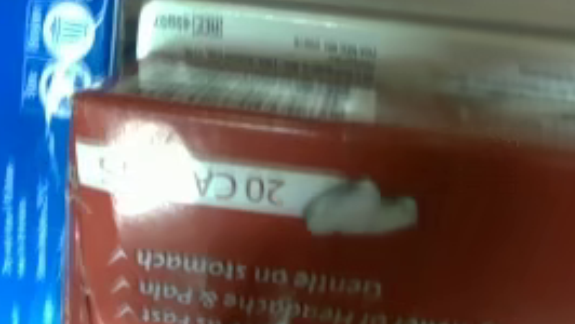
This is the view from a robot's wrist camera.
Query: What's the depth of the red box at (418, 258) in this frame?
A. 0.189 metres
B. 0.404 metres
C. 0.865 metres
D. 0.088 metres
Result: D
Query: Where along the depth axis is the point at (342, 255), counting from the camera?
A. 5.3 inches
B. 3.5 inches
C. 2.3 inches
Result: B
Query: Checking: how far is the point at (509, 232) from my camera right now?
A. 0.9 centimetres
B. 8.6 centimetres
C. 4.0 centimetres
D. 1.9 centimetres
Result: B
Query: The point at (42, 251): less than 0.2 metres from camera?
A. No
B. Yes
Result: B
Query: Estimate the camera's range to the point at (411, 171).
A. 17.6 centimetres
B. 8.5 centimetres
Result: B
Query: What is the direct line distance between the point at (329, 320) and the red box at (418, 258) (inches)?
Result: 0.6 inches
